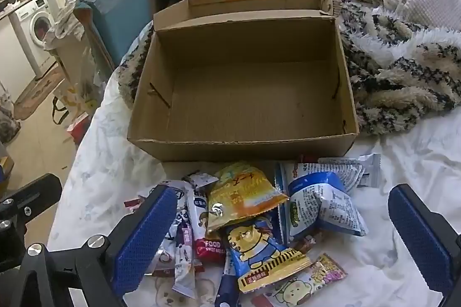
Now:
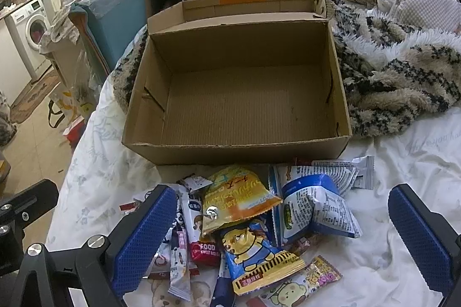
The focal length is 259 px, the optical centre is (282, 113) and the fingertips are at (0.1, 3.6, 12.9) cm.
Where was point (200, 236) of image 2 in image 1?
[205, 233]
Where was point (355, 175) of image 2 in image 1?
[361, 172]
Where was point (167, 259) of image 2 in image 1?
[172, 256]
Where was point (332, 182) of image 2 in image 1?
[338, 180]
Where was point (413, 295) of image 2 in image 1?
[418, 293]
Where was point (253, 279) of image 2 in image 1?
[259, 277]
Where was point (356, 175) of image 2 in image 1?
[363, 173]
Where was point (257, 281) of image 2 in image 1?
[263, 279]
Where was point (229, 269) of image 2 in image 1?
[234, 266]
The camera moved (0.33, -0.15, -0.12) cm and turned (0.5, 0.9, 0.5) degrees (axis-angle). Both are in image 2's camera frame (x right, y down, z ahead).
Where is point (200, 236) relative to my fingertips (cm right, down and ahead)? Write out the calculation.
In image 1: (205, 233)
Lens distortion: too large to triangulate
Depth ≈ 24.4 cm
Right of the camera ≈ -8.8 cm
Down from the camera ≈ 13.1 cm
Offset = (right, down, depth) - fingertips = (-8.8, 13.1, 24.4) - (0.1, 3.6, 12.9) = (-8.9, 9.5, 11.5) cm
Between the fingers? no
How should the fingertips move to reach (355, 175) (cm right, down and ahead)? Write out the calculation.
In image 1: (361, 172)
Lens distortion: small
Corrected for the turn = (361, 172) rotated by (-0.5, -0.9, -0.5) degrees = (357, 173)
Parallax in x = 357 - 355 = 2 px, too small to triangulate
Depth ≈ 30.5 cm
Right of the camera ≈ 9.1 cm
Down from the camera ≈ 7.6 cm
Offset = (right, down, depth) - fingertips = (9.1, 7.6, 30.5) - (0.1, 3.6, 12.9) = (9.0, 4.0, 17.6) cm
Between the fingers? no
